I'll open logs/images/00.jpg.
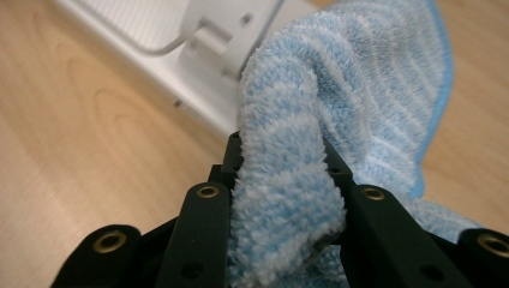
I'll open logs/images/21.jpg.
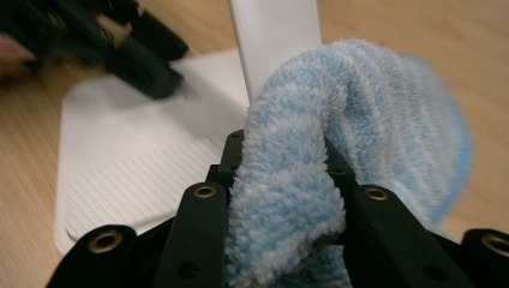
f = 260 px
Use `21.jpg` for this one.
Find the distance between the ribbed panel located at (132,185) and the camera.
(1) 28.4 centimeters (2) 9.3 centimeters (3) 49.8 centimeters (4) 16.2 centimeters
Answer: 4
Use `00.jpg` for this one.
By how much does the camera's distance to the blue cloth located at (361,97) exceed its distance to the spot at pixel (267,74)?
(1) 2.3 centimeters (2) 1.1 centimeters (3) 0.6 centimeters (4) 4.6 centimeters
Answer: 1
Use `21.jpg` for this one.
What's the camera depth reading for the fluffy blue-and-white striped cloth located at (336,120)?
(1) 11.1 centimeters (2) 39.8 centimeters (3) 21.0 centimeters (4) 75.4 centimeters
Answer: 1
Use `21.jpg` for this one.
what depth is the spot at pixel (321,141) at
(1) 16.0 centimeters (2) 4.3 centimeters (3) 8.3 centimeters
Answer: 3
